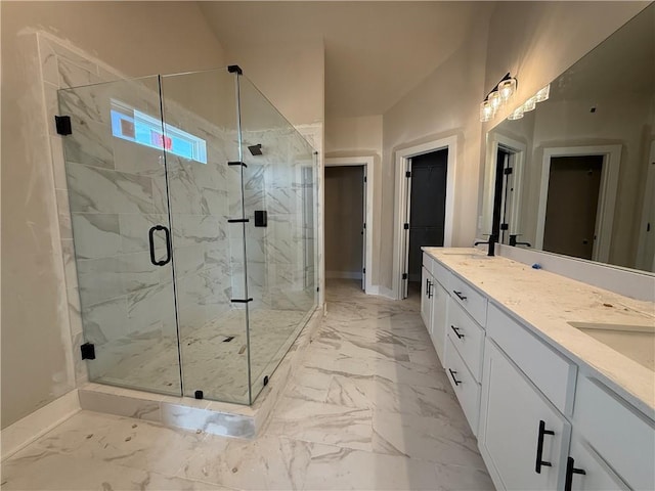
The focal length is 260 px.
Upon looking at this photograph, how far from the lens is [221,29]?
2576 millimetres

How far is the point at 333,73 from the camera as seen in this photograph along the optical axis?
3.07 m

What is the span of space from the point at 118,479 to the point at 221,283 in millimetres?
1754

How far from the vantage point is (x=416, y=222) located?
4473mm

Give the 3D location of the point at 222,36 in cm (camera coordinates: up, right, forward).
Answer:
(213, -107, 265)

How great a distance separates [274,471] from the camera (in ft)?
3.76

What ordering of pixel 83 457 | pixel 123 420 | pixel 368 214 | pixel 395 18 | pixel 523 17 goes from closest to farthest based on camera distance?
pixel 83 457, pixel 123 420, pixel 523 17, pixel 395 18, pixel 368 214

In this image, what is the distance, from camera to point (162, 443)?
129cm

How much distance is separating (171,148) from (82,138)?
2.12ft

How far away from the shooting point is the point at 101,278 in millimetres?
1658

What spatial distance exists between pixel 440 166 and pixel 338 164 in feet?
5.63

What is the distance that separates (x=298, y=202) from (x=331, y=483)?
230 cm

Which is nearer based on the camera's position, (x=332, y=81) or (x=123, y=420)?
(x=123, y=420)

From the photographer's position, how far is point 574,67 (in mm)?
1344

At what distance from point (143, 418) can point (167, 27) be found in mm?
2809

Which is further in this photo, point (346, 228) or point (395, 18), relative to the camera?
point (346, 228)

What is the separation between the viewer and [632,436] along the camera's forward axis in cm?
47

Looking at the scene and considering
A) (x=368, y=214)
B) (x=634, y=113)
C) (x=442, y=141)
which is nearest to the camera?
(x=634, y=113)

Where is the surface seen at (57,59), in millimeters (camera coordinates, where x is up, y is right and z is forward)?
(990, -1438, 1394)

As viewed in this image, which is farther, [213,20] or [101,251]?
[213,20]

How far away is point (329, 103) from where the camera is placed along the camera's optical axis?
360cm

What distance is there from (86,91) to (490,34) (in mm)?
3100

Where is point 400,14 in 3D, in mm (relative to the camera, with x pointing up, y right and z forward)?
(2039, 646, 2309)
